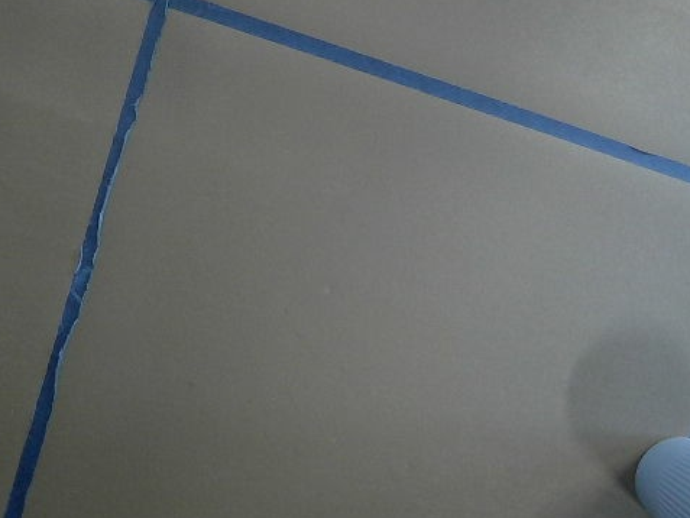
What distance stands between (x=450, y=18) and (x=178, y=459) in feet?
1.02

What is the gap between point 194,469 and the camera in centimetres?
40.4

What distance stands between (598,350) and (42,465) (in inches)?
13.65

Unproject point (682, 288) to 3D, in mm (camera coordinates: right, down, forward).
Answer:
(216, 19, 429)

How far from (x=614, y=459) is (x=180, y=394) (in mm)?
278

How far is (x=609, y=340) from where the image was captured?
42.6cm

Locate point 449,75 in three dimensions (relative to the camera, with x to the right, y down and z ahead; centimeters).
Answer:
(6.3, -11.1, 40.9)

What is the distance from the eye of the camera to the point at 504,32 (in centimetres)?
41.1

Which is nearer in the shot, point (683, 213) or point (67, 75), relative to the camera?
point (67, 75)

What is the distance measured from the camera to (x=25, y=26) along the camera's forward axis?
0.38 meters

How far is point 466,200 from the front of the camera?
16.27 inches

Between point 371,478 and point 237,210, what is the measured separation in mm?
184

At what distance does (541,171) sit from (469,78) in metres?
0.07

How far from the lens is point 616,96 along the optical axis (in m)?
0.42

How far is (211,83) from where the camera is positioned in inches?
15.58

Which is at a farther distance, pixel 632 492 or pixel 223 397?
pixel 632 492

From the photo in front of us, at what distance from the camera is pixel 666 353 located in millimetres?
430

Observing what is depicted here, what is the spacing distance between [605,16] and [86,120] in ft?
1.04

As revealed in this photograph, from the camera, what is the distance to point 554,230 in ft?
1.38

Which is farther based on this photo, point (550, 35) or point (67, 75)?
point (550, 35)

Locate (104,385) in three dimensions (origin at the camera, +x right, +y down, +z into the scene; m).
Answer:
(-0.142, 0.075, 0.397)
